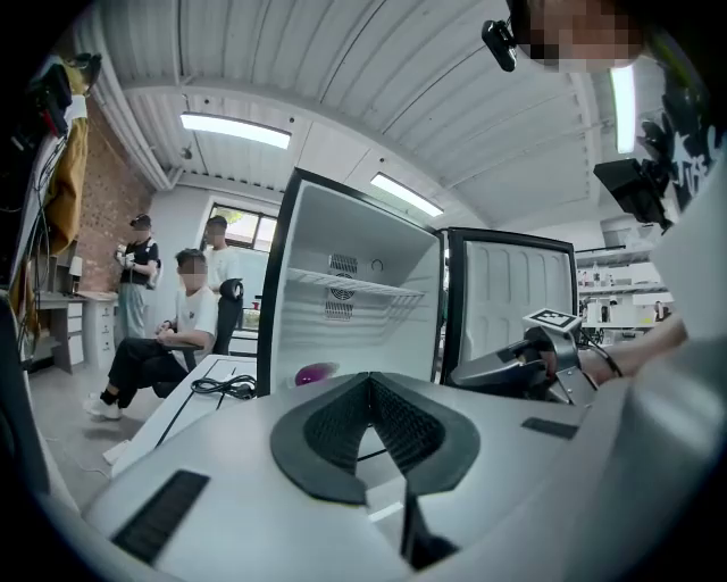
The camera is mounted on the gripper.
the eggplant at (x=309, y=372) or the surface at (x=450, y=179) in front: The eggplant at (x=309, y=372).
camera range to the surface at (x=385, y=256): 0.6 m.
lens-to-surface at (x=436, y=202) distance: 2.6 m.
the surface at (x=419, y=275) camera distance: 0.5 m.
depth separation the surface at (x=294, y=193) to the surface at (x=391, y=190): 1.7 m.
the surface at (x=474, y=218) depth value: 2.5 m.
